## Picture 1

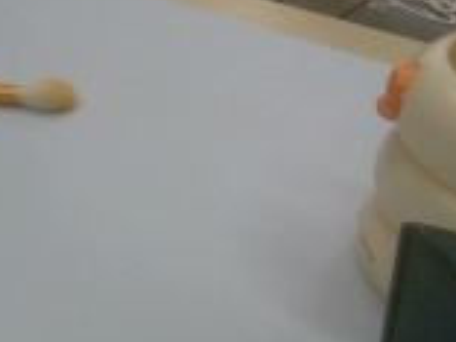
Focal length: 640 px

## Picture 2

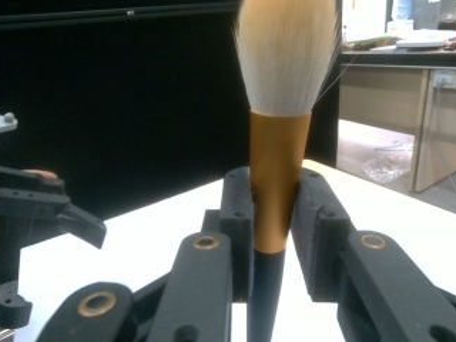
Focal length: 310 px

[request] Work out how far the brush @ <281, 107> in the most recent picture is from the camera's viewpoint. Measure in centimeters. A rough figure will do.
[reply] About 8 cm from the camera.
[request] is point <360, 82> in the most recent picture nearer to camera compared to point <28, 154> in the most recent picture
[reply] No
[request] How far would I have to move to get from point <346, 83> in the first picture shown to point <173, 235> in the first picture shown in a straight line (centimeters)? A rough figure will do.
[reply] Close to 19 cm.
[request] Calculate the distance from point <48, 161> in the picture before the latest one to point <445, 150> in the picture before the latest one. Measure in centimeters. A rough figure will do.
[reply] roughly 21 cm
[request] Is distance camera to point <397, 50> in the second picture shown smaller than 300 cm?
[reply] Yes
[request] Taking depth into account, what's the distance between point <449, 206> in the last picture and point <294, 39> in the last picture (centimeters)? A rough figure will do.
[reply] Best guess: 189 cm.
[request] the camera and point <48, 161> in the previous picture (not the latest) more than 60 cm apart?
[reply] No
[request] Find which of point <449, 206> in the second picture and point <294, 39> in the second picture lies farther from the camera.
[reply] Point <449, 206> in the second picture is farther.
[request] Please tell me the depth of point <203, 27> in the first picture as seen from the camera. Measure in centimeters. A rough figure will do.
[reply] Approximately 51 cm.
